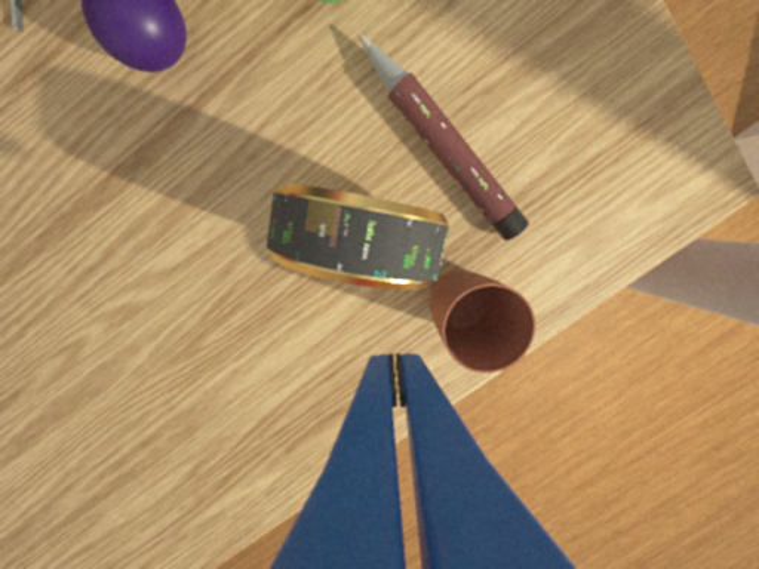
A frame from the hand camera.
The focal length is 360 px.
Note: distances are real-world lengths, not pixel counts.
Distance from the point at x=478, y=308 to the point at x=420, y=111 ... 12.1 centimeters
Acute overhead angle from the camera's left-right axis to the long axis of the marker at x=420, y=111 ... 48 deg
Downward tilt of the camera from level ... 79 deg
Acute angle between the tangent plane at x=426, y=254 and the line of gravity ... 44 deg
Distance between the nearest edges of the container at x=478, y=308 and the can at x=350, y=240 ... 1.0 centimeters
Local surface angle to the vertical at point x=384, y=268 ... 71 deg
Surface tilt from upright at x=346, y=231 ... 85 deg
